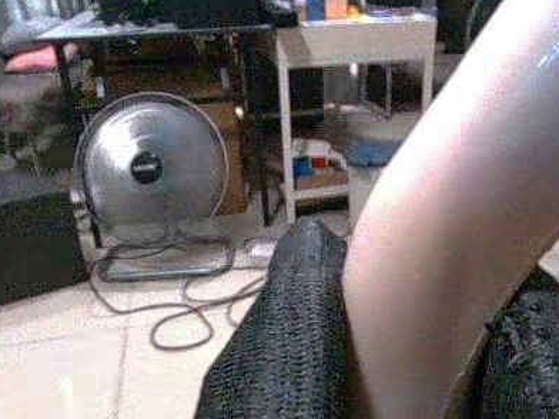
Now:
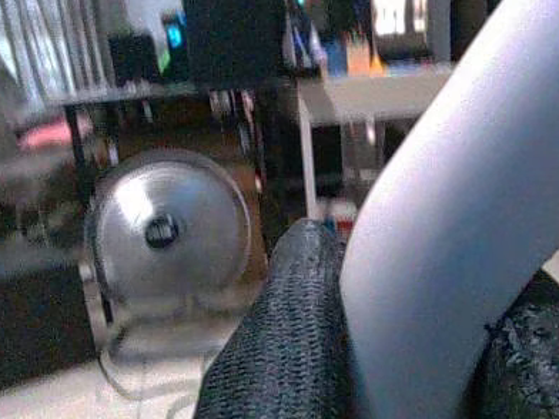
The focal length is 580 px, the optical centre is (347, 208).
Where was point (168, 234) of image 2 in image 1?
[153, 169]
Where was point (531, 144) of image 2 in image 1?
moved
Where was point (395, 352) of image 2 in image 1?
moved
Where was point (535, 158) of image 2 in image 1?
moved
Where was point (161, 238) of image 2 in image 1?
[146, 173]
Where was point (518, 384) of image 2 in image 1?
on the gripper
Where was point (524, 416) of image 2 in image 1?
on the gripper
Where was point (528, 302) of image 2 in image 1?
on the gripper
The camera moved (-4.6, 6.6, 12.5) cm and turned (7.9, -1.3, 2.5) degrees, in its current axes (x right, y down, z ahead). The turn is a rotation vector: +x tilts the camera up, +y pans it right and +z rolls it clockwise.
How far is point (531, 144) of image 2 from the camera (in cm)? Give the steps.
Match in image 1: it moved, so can't triangulate
Estimated depth ≈ 6.3 cm
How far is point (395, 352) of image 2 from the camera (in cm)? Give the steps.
Match in image 1: it moved, so can't triangulate
Estimated depth ≈ 6.9 cm
